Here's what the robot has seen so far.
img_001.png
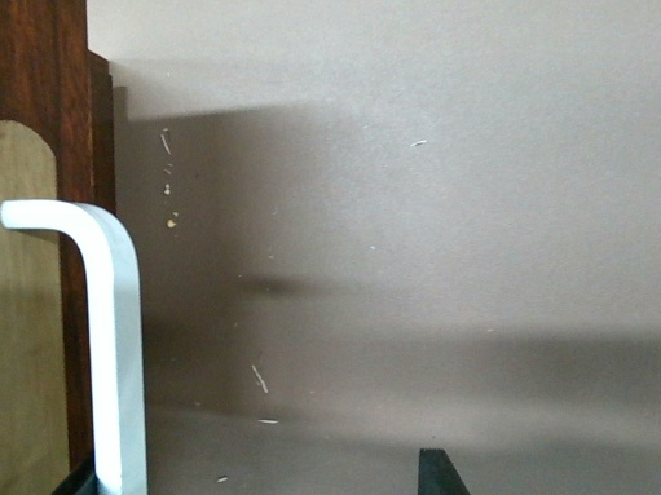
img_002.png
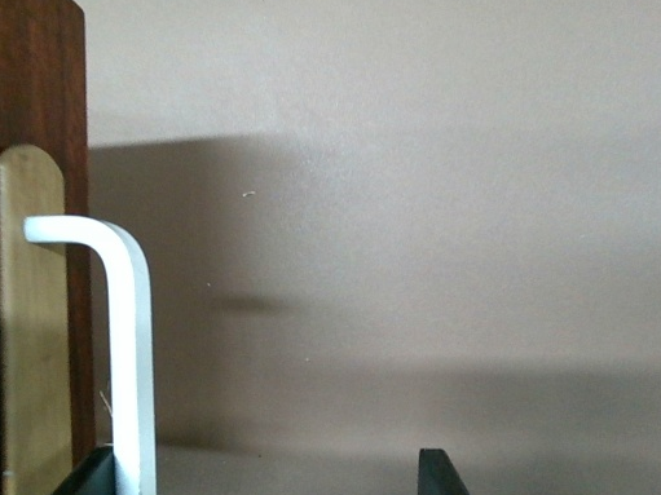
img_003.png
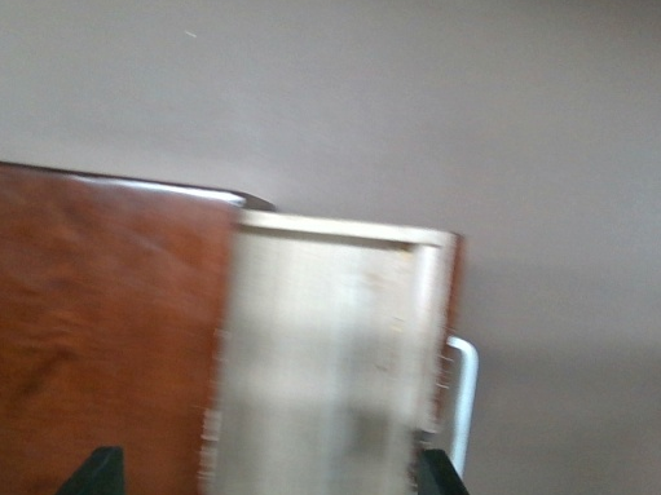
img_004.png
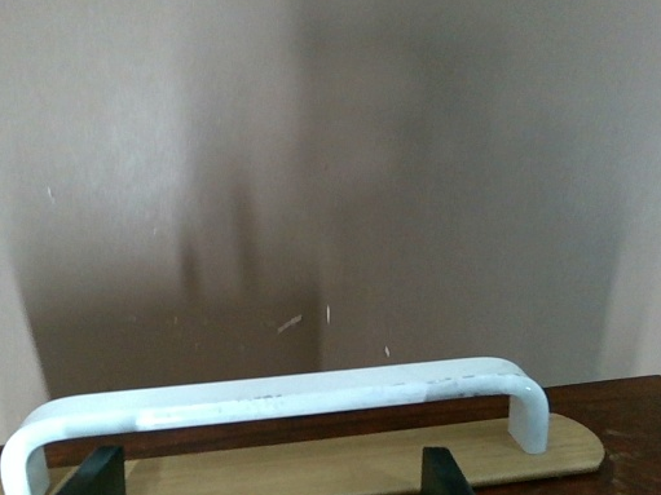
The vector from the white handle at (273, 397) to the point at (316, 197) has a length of 157 millimeters.
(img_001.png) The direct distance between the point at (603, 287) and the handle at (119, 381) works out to 208 millimeters.
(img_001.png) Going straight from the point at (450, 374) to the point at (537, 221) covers 84 millimeters.
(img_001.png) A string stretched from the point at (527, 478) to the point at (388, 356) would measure 88 millimeters.
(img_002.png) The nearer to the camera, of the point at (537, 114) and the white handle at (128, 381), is the white handle at (128, 381).
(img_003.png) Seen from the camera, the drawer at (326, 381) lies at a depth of 410 millimeters.
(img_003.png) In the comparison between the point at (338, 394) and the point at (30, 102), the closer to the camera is the point at (338, 394).
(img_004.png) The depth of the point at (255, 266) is 290 millimeters.
